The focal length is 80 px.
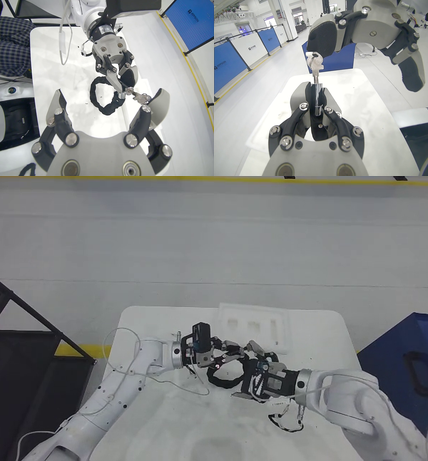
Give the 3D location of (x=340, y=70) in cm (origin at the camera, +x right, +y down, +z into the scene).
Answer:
(19.7, -14.9, 64.4)

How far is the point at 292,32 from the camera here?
17.144 ft

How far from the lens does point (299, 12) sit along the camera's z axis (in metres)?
5.358

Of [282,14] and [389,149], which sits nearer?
[389,149]

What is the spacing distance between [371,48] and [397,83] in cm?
158.8

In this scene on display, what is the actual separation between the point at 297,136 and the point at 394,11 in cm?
17.8

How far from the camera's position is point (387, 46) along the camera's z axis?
0.361 feet

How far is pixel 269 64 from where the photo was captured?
9.632ft

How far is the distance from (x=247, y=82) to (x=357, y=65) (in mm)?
2894

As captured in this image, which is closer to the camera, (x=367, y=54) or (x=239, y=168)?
(x=239, y=168)

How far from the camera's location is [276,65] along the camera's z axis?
8.846 ft

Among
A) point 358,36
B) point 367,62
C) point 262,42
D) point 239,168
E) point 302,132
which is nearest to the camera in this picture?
point 302,132

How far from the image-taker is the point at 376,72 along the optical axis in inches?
57.73

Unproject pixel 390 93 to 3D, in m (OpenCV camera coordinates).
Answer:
(1.063, 0.061, 1.090)

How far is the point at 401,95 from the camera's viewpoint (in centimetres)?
103.0

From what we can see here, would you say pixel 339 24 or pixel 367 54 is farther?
pixel 367 54

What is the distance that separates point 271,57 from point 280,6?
3131 millimetres

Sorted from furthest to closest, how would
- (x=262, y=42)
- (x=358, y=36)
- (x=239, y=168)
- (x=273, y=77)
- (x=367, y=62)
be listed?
(x=262, y=42)
(x=273, y=77)
(x=367, y=62)
(x=239, y=168)
(x=358, y=36)

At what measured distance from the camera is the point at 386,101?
1.024m

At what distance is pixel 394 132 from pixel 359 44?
10.380 ft

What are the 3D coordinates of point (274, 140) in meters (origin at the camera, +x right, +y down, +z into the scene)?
(-0.034, 0.042, 0.063)

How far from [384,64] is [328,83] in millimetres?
1785

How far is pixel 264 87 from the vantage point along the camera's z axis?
1.818 metres
